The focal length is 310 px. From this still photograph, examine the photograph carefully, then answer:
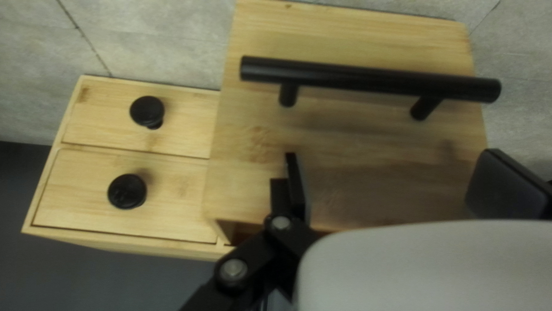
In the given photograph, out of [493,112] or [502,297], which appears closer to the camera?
[502,297]

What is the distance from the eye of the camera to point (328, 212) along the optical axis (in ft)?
0.496

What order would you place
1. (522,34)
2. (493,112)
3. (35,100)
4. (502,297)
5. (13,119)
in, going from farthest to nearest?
1. (13,119)
2. (35,100)
3. (493,112)
4. (522,34)
5. (502,297)

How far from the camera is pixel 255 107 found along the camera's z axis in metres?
0.169

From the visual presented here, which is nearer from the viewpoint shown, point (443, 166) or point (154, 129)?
point (443, 166)

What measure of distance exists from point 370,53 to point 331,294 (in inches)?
6.09

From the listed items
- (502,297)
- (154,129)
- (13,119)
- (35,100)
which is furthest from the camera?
(13,119)

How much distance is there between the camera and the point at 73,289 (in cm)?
52.2

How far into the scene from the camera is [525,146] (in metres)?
0.383

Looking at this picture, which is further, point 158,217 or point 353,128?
point 158,217

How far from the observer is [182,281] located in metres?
0.550

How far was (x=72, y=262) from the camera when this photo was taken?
535mm

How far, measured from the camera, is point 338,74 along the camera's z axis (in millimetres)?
147

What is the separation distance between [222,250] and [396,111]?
179 millimetres

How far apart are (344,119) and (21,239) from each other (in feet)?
2.041

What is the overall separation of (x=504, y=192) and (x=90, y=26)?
0.995 feet

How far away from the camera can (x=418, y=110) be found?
16.8 cm

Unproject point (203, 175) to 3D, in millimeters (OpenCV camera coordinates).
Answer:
(-65, 16, 285)

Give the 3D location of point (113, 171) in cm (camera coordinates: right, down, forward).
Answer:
(-14.5, 1.2, 27.9)

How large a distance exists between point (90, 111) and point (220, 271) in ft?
0.894

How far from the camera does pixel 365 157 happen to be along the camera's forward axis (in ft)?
0.534

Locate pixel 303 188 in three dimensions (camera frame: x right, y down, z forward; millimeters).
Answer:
(12, 12, 121)

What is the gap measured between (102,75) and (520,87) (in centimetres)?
40.2
